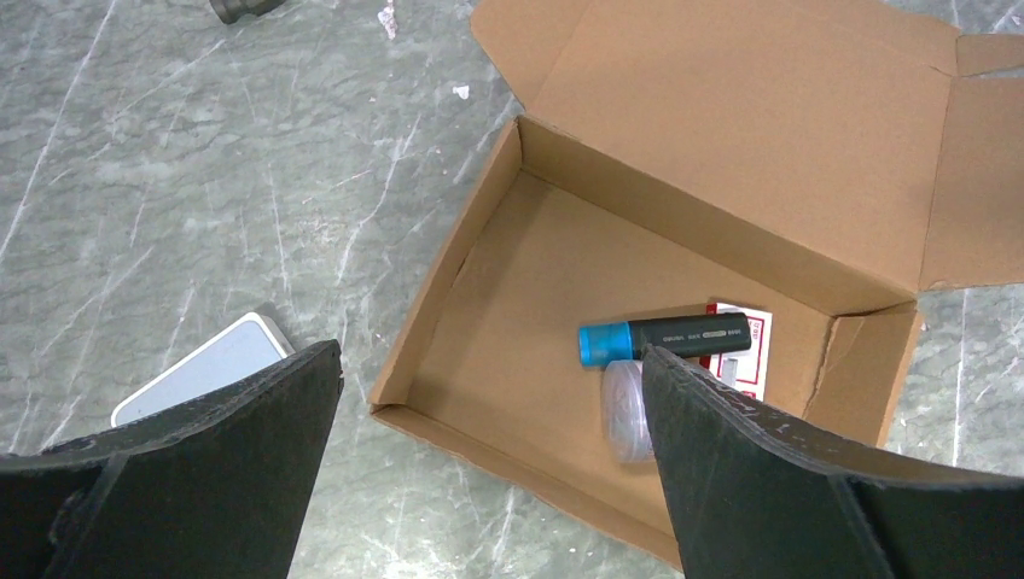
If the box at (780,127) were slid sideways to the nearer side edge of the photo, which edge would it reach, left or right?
right
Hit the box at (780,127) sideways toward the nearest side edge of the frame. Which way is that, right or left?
right
